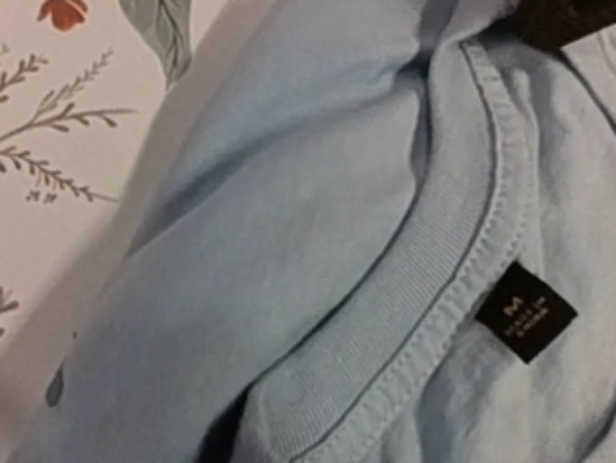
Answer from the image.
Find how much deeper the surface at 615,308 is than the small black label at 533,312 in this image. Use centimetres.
2.1 centimetres
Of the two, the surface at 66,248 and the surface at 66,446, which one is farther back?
the surface at 66,248
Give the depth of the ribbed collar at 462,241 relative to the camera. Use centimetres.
14.1 centimetres
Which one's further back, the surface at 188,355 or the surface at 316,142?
the surface at 316,142
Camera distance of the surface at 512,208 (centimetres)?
14.6 centimetres
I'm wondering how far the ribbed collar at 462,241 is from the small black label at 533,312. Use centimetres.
2.2 centimetres
